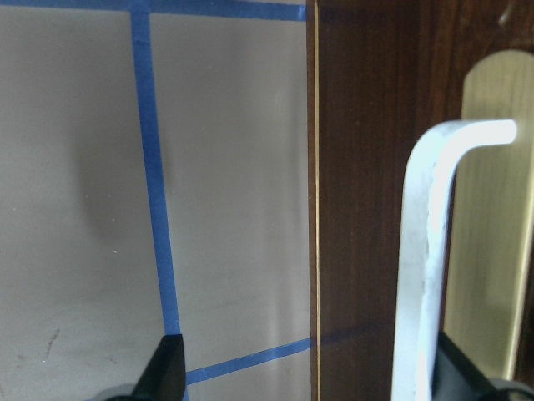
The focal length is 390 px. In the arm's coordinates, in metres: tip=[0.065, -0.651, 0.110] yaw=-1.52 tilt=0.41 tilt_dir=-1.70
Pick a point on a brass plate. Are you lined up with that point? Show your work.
Brass plate: pixel (491, 209)
Going straight down, the gripper lands at: (223, 259)
Error right in the image ≈ 0.049 m
Error up in the image ≈ 0.060 m
Image right, in the arm's axes = (cos(yaw), sin(yaw)) = (cos(-1.52), sin(-1.52)) = (0.051, -0.999)
Image up, in the arm's axes = (-sin(yaw), cos(yaw)) = (0.999, 0.051)
Move = error right · image right + error up · image up = 0.049 · (0.051, -0.999) + 0.060 · (0.999, 0.051) = (0.062, -0.046) m
New position = tip + move = (0.065, -0.651) + (0.062, -0.046) = (0.127, -0.697) m
Distance to move = √(0.062² + (-0.046)²) = 0.077 m
Lined up (within 0.02 m)? 0.077 ≥ 0.02, so no
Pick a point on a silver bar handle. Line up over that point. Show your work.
Silver bar handle: pixel (425, 250)
Going straight down, the gripper lands at: (223, 259)
Error right in the image ≈ 0.023 m
Error up in the image ≈ 0.049 m
Image right, in the arm's axes = (cos(yaw), sin(yaw)) = (cos(-1.52), sin(-1.52)) = (0.051, -0.999)
Image up, in the arm's axes = (-sin(yaw), cos(yaw)) = (0.999, 0.051)
Move = error right · image right + error up · image up = 0.023 · (0.051, -0.999) + 0.049 · (0.999, 0.051) = (0.050, -0.020) m
New position = tip + move = (0.065, -0.651) + (0.050, -0.020) = (0.115, -0.671) m
Distance to move = √(0.050² + (-0.020)²) = 0.054 m
Lined up already (within 0.02 m)? 0.054 ≥ 0.02, so no
